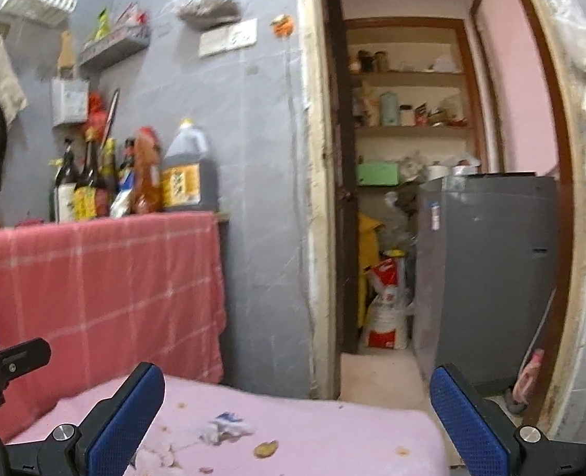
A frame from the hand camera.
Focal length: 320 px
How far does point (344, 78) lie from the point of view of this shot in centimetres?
Approx. 150.7 centimeters

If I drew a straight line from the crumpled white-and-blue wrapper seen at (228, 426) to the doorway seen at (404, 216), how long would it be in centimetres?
Approx. 152.8 centimeters

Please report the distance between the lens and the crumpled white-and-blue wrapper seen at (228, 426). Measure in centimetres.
Approx. 28.5 centimeters

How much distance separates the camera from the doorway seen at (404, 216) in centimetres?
Approx. 162.5 centimeters

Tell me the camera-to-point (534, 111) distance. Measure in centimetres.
Approx. 102.0 centimeters

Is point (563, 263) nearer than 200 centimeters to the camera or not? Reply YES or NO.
YES

